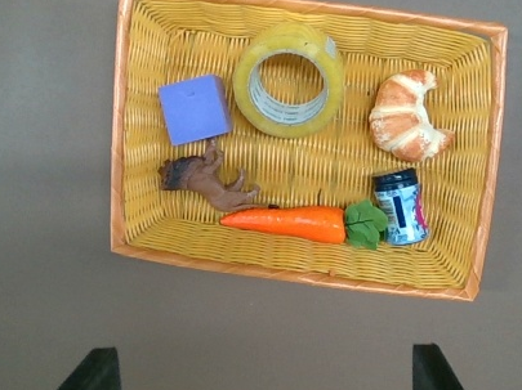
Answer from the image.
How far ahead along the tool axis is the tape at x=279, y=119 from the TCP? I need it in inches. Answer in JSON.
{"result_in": 14.7}
